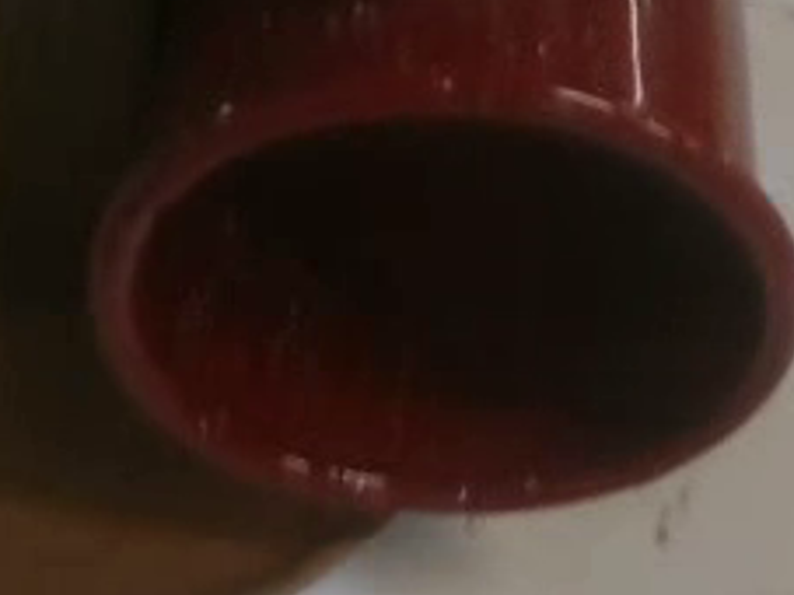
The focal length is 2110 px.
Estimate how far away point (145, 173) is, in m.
0.269
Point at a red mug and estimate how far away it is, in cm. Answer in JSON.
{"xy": [438, 250], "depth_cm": 34.6}
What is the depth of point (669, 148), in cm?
26.5
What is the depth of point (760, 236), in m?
0.279
